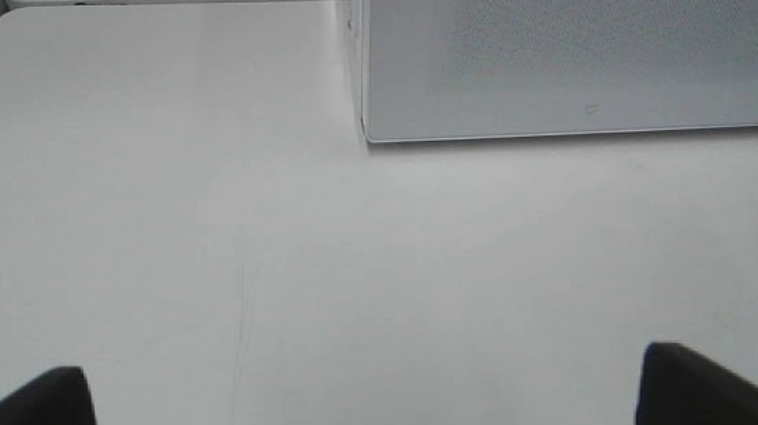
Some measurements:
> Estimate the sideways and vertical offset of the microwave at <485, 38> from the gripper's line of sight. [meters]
right 0.087 / up 0.034
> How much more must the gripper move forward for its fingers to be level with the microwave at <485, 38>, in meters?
0.398
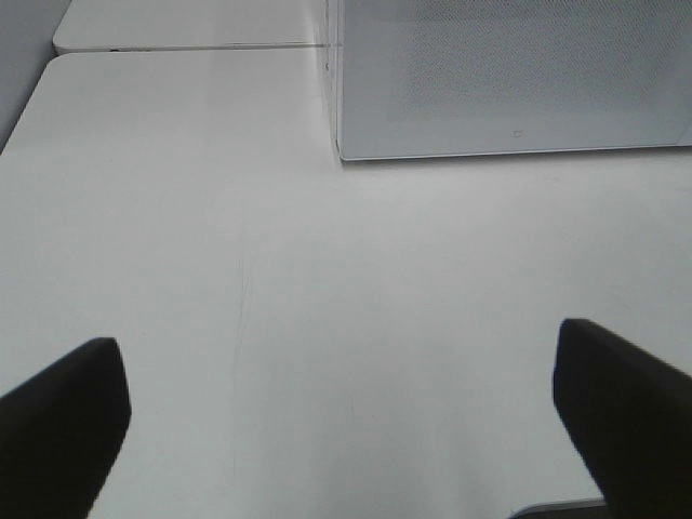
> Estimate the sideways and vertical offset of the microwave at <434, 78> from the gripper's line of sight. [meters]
right 0.087 / up 0.034
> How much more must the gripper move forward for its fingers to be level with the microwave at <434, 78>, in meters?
0.398
